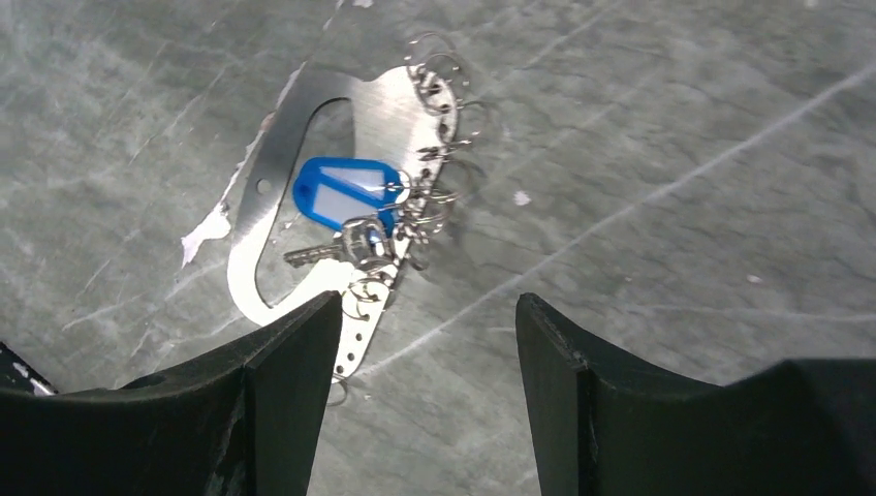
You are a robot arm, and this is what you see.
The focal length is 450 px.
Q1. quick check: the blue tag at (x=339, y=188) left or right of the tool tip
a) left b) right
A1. a) left

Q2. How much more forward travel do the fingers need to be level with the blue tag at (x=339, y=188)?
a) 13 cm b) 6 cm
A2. b) 6 cm

